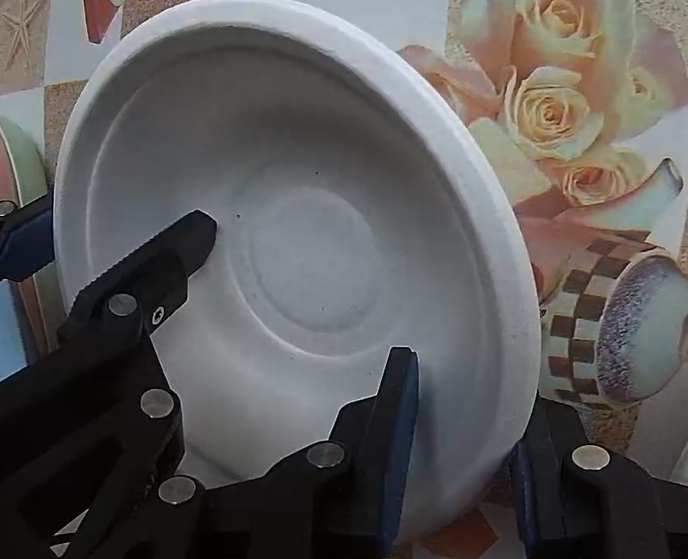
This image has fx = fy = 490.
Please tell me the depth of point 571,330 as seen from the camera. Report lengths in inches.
3.9 in.
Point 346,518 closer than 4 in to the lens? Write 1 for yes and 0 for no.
1
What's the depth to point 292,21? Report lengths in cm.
8.8 cm.
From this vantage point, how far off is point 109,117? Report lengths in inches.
4.7 in.
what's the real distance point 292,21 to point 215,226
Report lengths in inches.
2.7 in.
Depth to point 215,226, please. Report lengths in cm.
14.2 cm.
